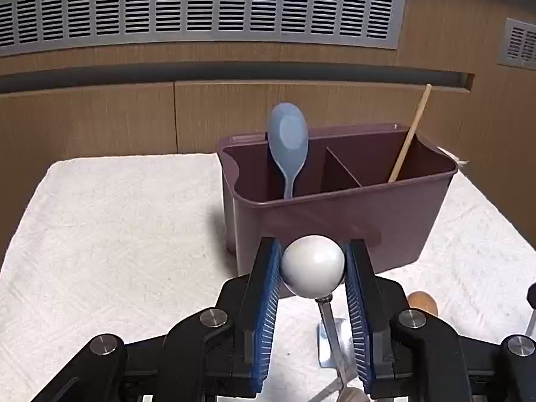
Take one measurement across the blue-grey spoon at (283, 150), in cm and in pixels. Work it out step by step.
Real span ≈ 3.0 cm
Edges: (270, 150), (307, 150)
Apparent span = 307 - 270 = 37 px
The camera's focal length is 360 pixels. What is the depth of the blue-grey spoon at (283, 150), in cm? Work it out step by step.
Distance = focal length × real span / apparent span = 360 × 3.0 / 37 = 29.2 cm
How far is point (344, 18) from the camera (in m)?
0.43
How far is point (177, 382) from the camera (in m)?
0.05
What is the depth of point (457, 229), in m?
0.38
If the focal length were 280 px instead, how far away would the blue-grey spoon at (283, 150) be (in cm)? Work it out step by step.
Distance = focal length × real span / apparent span = 280 × 3.0 / 37 = 22.7 cm
